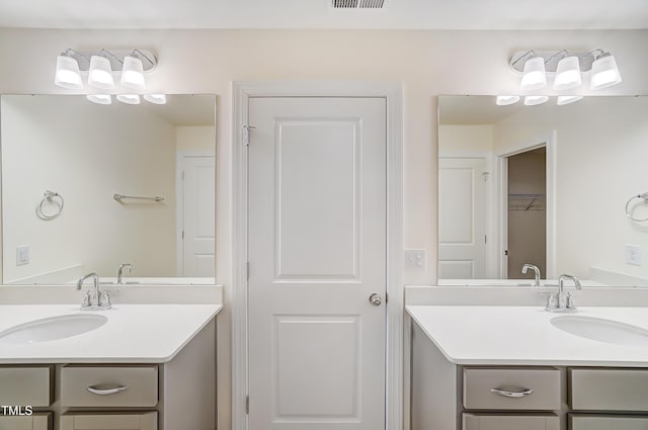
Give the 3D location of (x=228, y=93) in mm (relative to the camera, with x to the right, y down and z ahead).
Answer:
(-524, -665, 1815)

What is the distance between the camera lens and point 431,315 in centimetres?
164

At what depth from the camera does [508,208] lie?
1805 mm

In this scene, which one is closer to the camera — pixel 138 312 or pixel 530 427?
pixel 530 427

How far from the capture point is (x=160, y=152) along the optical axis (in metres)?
1.82

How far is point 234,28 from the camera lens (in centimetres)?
181

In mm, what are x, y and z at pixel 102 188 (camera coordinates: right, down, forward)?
(-1208, -144, 1811)

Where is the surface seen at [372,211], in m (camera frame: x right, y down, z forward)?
(0.26, -0.02, 1.82)

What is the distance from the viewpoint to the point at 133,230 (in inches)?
71.3

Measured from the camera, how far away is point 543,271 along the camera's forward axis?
5.89 feet

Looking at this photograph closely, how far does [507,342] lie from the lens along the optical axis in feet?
4.28

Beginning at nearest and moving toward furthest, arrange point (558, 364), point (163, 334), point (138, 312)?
point (558, 364)
point (163, 334)
point (138, 312)

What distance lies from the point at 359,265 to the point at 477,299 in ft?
2.16

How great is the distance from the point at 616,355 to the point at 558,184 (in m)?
0.91

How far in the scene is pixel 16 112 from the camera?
1.79 metres

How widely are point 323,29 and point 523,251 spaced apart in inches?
63.9

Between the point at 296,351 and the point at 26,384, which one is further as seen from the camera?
the point at 296,351

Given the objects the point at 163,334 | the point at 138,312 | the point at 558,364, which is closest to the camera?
the point at 558,364

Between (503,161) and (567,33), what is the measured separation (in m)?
0.78

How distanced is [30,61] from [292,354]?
2145 mm

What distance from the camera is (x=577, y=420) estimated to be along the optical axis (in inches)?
46.7

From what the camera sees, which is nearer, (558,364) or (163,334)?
(558,364)

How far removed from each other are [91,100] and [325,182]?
1347mm
